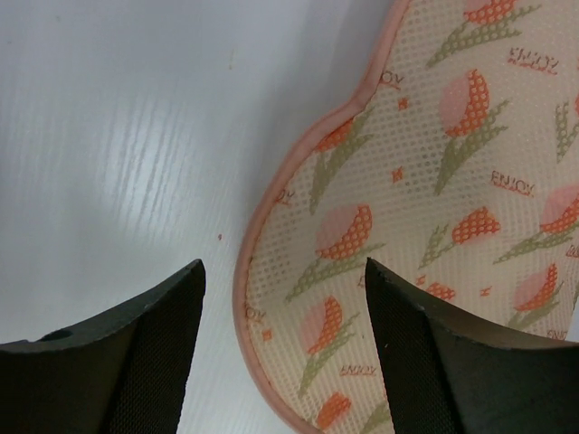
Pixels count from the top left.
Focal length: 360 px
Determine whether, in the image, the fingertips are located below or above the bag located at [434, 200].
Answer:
below
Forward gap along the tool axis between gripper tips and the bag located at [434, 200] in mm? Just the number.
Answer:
26
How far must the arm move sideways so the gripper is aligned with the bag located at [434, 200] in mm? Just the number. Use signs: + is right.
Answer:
67
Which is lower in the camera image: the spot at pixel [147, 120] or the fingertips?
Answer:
the fingertips
